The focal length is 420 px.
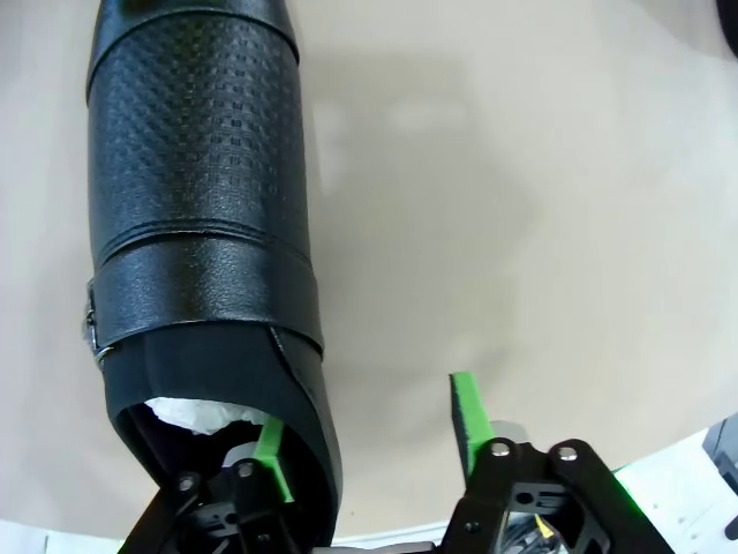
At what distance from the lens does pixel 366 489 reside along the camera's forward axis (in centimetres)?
24.4

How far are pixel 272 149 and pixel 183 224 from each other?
0.033 m

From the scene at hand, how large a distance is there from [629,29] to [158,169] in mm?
217

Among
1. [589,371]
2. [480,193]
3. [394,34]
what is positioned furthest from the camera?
[589,371]

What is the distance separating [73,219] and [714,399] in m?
0.474

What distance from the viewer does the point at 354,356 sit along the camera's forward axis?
0.670ft

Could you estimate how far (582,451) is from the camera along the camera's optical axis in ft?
0.304

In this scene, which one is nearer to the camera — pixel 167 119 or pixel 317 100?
pixel 167 119

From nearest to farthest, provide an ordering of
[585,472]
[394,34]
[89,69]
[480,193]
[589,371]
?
[585,472]
[89,69]
[394,34]
[480,193]
[589,371]

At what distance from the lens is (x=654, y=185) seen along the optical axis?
18.7 centimetres

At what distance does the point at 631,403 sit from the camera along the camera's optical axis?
0.811ft

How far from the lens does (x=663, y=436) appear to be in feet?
0.895

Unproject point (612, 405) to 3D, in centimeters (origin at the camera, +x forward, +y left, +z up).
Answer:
(24.4, -16.5, -8.3)

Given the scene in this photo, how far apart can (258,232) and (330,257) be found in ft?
0.252

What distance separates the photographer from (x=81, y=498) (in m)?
0.230

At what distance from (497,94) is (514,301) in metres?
0.101

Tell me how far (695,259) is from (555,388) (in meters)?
0.125

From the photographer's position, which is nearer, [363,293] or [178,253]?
[178,253]

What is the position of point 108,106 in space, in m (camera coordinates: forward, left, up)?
(0.103, 0.081, 0.054)

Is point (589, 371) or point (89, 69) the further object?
point (589, 371)

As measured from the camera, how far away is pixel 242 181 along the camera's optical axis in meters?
0.107

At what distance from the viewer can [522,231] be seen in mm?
189

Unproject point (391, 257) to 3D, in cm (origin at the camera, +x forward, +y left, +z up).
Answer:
(18.7, -0.9, 1.1)
